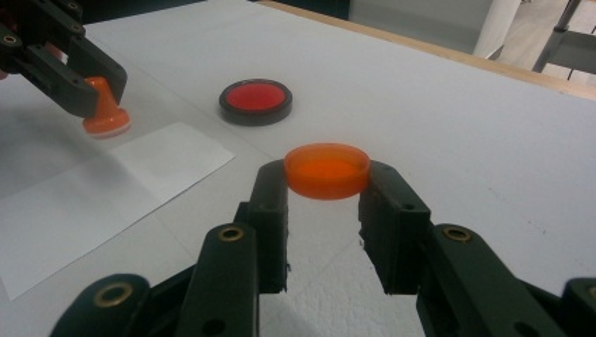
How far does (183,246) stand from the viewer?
0.18 metres

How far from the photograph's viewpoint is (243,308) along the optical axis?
0.05 meters

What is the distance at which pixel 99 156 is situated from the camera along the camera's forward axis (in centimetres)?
23.7

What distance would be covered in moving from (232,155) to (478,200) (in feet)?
0.59

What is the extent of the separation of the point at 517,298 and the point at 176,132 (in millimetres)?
260

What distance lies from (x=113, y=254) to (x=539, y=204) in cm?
27.1

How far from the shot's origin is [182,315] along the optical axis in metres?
0.05

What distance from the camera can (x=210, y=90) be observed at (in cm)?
32.1

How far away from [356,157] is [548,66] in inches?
70.47

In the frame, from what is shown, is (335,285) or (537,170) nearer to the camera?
(335,285)

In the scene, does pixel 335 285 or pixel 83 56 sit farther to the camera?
pixel 83 56

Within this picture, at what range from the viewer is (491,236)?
0.18 metres

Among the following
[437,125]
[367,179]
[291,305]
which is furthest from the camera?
[437,125]

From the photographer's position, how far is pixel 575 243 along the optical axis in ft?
0.59

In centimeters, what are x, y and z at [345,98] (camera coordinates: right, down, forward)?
(4.8, -7.0, 31.1)

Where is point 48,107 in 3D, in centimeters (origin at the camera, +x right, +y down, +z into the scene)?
(-23.9, -5.8, 29.1)

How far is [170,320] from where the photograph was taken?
6.1 centimetres

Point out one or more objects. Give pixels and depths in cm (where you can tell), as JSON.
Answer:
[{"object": "flat orange round lid", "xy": [326, 170]}, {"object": "stamp", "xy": [106, 117], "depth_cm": 18.2}]
